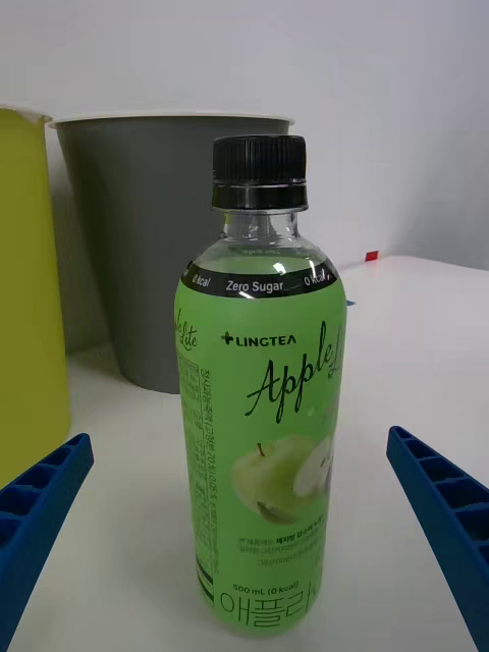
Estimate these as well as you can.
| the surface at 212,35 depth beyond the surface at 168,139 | 182 millimeters |
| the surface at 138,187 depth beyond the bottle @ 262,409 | 153 millimeters |
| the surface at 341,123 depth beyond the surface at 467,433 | 317 millimeters |
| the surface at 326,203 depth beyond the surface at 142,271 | 354 millimeters |
